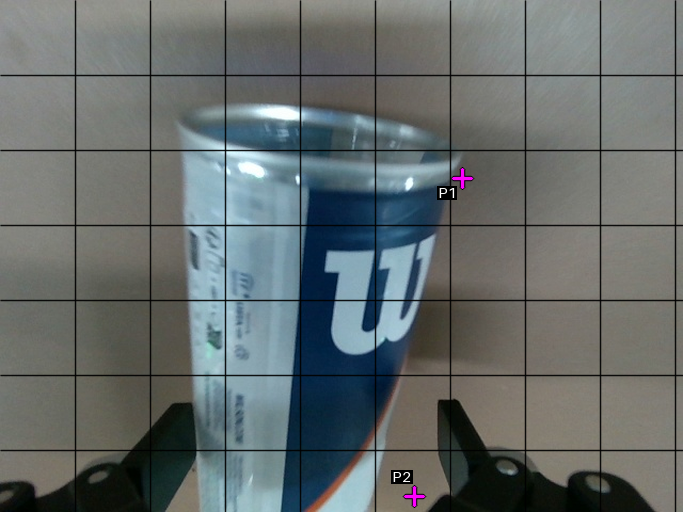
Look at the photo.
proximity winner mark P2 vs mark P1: mark P1
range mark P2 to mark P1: 7.0 in
